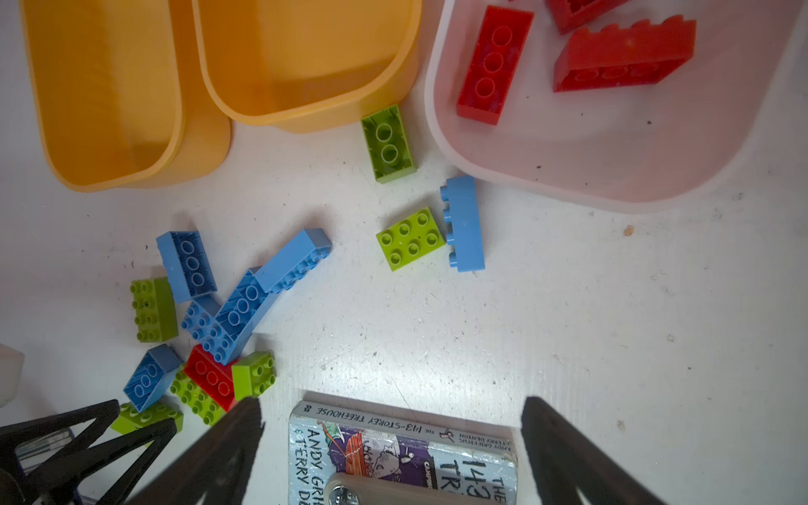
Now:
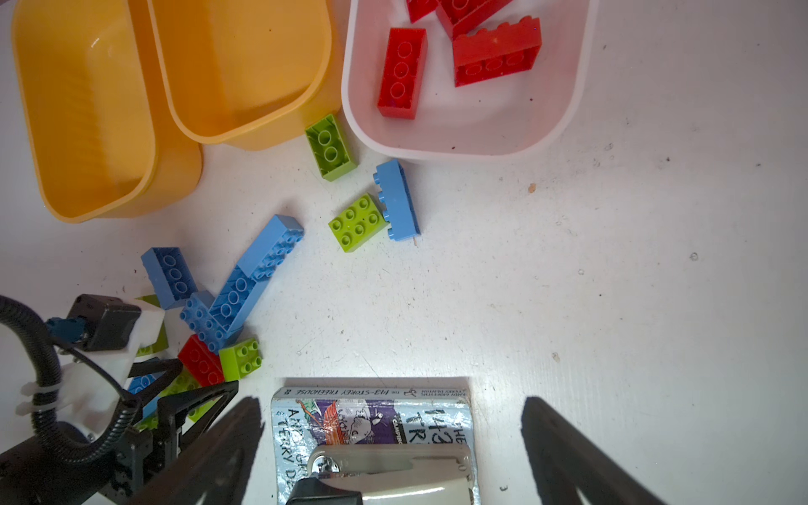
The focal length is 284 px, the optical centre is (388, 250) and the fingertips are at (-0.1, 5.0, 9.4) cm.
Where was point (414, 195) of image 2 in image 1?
[482, 217]
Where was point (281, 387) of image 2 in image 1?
[300, 401]
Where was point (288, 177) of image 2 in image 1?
[331, 169]
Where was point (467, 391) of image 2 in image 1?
[511, 444]
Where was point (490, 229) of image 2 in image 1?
[568, 271]
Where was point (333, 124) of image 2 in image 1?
[395, 117]
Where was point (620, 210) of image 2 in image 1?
[736, 275]
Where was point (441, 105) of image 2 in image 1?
[532, 113]
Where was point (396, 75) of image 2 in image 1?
[486, 68]
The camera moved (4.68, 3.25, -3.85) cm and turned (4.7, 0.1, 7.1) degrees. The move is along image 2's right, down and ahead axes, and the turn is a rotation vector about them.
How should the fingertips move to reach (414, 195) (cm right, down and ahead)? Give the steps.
Match in image 1: (482, 217)
Lens distortion: small
Corrected for the turn = (482, 217) rotated by (-4.7, -0.1, -7.1) degrees = (477, 229)
Shift in x = 477 − 414 = 63 px
Pixels from centre = 477 − 388 = 89 px
Depth = (focal length × move right − pixels from centre × move ahead) ÷ shift = (284 × 4.68 − 89 × (-3.85)) ÷ 63 = (1329.12 − (-342.65)) ÷ 63 = 1671.77 ÷ 63 = 26.5 cm
Right of the camera ≈ 2.4 cm
Down from the camera ≈ -4.9 cm
Offset = (right, down, depth) − fingertips = (2.4, -4.9, 26.5) − (-0.1, 5.0, 9.4) = (2.5, -9.9, 17.1) cm
Is that point where the fingertips would close? no
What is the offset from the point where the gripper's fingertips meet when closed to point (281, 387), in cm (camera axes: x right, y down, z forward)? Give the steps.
Match in image 1: (300, 401)
Lens distortion: small
Corrected for the turn = (300, 401) rotated by (-4.7, -0.1, -7.1) degrees = (317, 443)
Shift in y = 443 − 387 = 56 px
Pixels from centre = 443 − 250 = 193 px
Depth = (focal length × move down − pixels from centre × move ahead) ÷ shift = (284 × 3.25 − 193 × (-3.85)) ÷ 56 = (923 − (-743.05)) ÷ 56 = 1666.05 ÷ 56 = 29.8 cm
Right of the camera ≈ -11.2 cm
Down from the camera ≈ 13.5 cm
Offset = (right, down, depth) − fingertips = (-11.2, 13.5, 29.8) − (-0.1, 5.0, 9.4) = (-11.1, 8.5, 20.4) cm
Is that point where the fingertips would close? no
